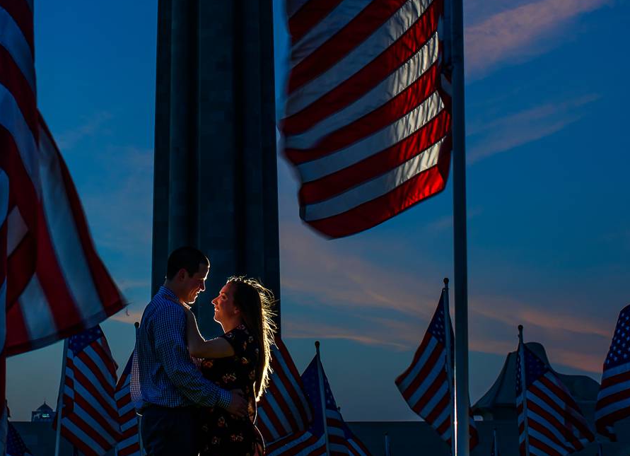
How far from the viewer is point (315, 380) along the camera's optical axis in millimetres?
24700

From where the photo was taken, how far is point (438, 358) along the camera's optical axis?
863 inches

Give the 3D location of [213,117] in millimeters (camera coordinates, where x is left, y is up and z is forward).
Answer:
(2847, 3104, 38962)

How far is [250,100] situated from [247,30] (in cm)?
201

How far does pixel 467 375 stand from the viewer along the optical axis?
26.1 feet

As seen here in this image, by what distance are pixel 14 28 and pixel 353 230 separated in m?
2.83

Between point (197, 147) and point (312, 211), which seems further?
point (197, 147)

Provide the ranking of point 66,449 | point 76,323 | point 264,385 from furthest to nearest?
point 66,449, point 76,323, point 264,385

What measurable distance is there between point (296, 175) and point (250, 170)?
95.9 ft

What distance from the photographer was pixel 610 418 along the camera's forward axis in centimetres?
2287

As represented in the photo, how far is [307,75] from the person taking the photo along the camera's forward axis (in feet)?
33.3

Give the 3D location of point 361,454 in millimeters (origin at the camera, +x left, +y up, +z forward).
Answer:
(-856, -4240, 26704)

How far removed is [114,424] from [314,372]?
146 inches

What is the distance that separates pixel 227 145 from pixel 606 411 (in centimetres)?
1822

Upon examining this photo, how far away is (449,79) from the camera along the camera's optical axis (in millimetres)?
9127

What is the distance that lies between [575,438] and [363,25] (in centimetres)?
1703

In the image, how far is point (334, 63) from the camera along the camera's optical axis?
10.1 m

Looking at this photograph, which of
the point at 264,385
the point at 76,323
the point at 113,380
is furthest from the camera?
the point at 113,380

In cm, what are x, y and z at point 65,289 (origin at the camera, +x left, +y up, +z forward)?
(145, -36, 808)

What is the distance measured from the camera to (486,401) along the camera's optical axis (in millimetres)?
54264

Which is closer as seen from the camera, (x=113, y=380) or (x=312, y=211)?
(x=312, y=211)

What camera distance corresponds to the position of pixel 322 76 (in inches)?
397
